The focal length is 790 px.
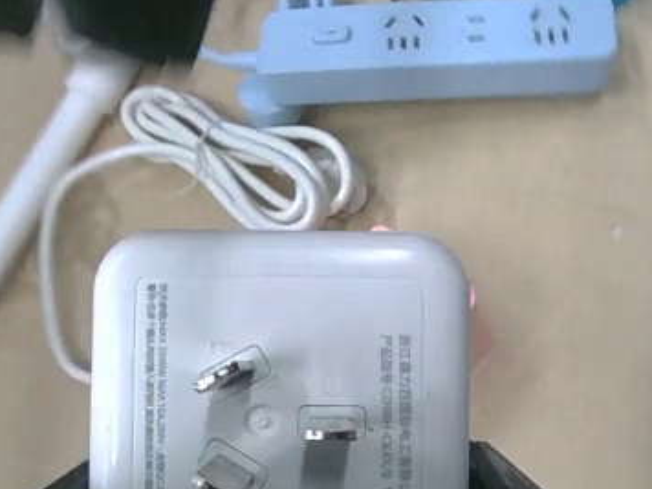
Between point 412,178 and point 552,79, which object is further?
point 412,178

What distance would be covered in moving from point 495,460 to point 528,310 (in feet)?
0.851

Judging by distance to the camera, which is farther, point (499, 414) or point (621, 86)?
point (621, 86)

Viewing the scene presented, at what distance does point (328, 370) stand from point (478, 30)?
0.311 m

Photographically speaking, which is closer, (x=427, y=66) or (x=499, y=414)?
(x=499, y=414)

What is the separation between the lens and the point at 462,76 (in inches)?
15.44

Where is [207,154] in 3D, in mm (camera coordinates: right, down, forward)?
(-64, -48, 437)

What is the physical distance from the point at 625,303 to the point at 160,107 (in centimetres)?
28.2

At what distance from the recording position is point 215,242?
0.391ft

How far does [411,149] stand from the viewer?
427 millimetres

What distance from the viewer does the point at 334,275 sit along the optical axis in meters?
0.117

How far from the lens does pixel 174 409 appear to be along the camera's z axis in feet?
0.373

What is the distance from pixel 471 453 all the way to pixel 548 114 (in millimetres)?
310

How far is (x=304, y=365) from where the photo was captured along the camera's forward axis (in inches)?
4.50

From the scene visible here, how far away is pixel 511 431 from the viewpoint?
354 mm

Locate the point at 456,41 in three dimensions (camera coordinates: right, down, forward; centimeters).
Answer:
(6.4, -9.7, 39.0)

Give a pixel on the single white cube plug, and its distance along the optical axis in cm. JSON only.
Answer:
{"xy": [279, 336], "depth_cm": 11.5}

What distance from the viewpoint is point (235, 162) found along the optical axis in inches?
17.17
